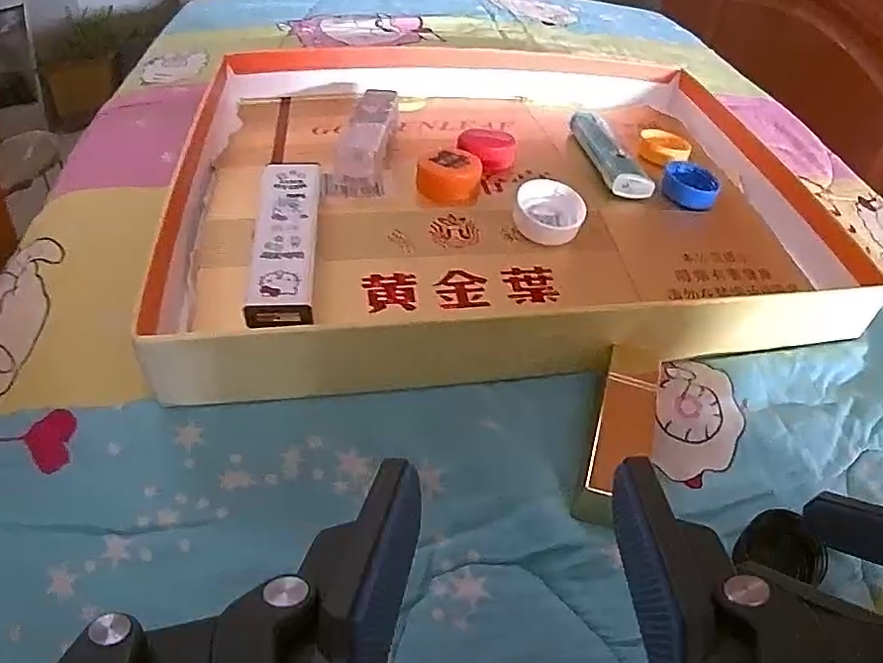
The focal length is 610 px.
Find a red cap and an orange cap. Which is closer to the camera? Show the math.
Red cap: at (490, 145), depth ~ 29.0 cm
Orange cap: at (446, 176), depth ~ 26.0 cm
Compare the depths: 26.0 < 29.0
Closer to the camera: orange cap
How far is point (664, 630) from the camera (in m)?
0.078
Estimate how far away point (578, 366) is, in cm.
21.3
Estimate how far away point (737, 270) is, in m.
0.279
